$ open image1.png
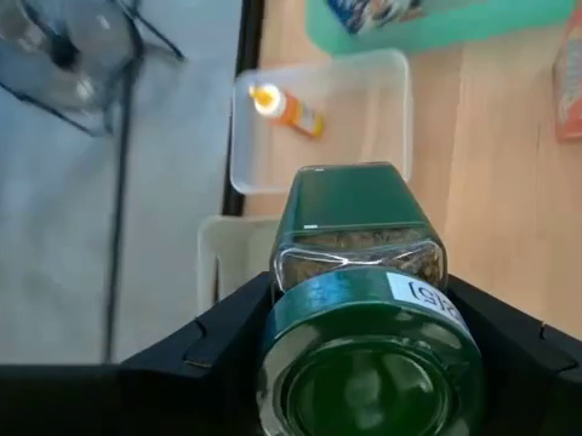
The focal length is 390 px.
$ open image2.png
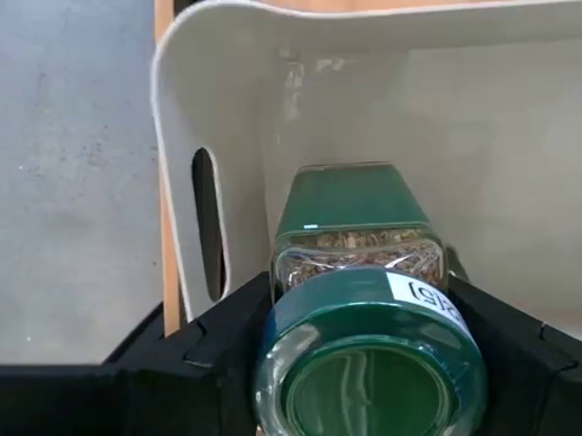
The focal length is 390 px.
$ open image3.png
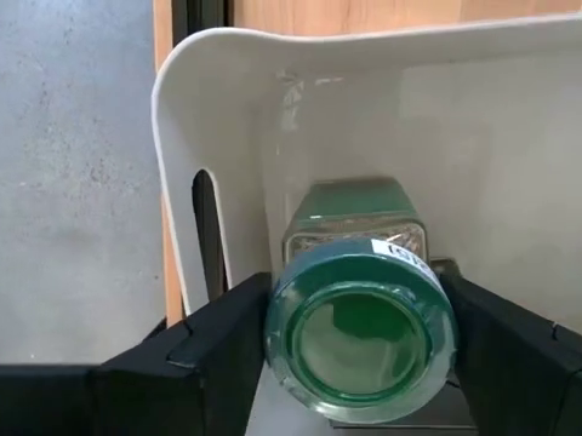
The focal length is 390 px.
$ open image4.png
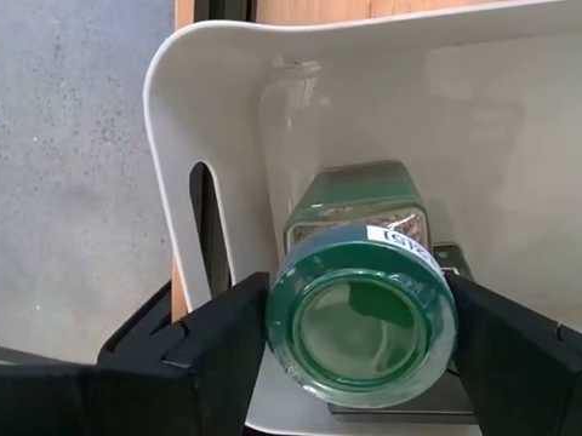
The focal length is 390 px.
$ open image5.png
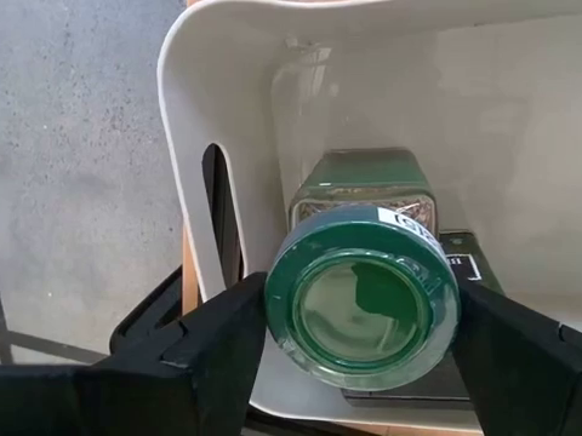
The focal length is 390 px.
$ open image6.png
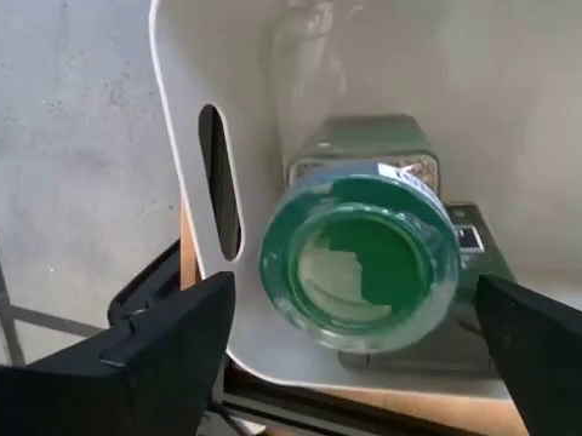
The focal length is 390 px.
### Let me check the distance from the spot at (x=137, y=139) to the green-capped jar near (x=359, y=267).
About 1.203 metres.

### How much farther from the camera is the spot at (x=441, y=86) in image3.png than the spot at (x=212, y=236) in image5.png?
0.036 metres.

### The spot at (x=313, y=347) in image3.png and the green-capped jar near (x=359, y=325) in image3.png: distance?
About 0.012 metres.

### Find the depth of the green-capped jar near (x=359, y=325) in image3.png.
About 0.085 metres.

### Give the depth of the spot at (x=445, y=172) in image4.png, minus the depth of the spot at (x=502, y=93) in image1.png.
-0.185 metres.

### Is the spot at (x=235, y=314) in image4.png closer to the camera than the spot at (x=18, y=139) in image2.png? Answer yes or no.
Yes.

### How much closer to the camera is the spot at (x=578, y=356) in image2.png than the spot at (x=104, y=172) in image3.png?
1.093 metres.

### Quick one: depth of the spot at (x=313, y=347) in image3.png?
About 0.088 metres.

